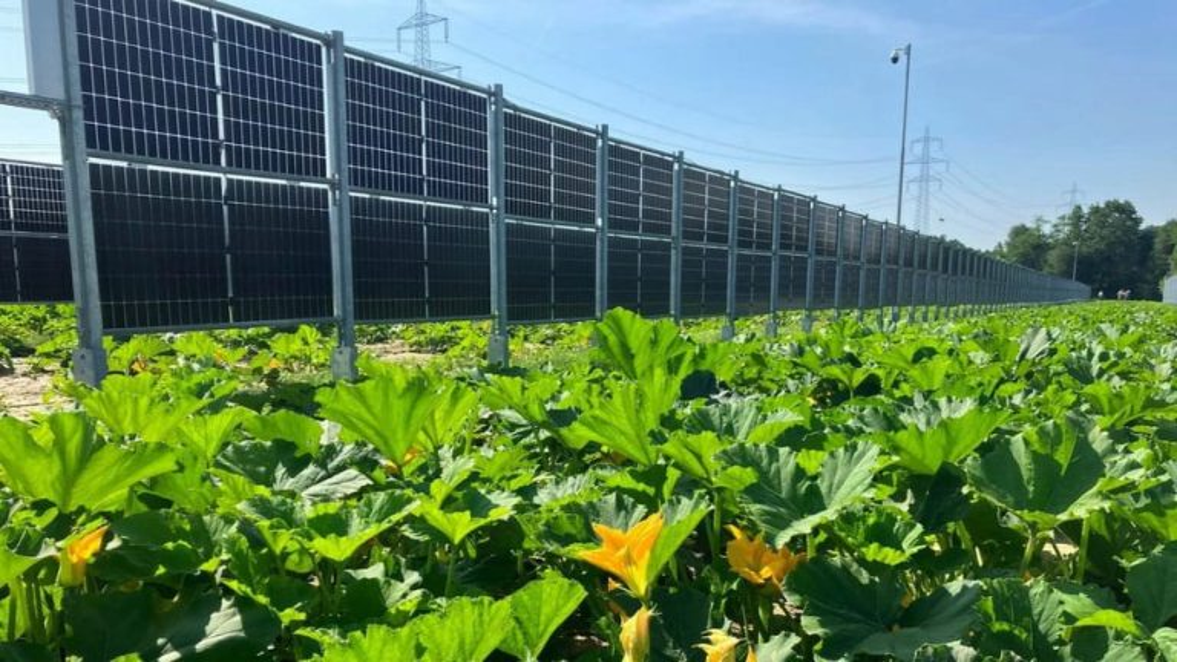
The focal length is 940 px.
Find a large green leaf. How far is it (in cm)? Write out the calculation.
Position in the image: (800, 489)
Edge pixels: (740, 495), (872, 477)
Span in pixels = sqrt((872 - 740)^2 + (495 - 477)^2) = 133 px
Physical span ≈ 33.3 cm
Distance = focal length * physical span / span in pixels = 940 * 33.3 / 133 = 235.4 cm
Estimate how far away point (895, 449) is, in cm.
248.6
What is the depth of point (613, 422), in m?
2.557
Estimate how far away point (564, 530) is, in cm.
230.7
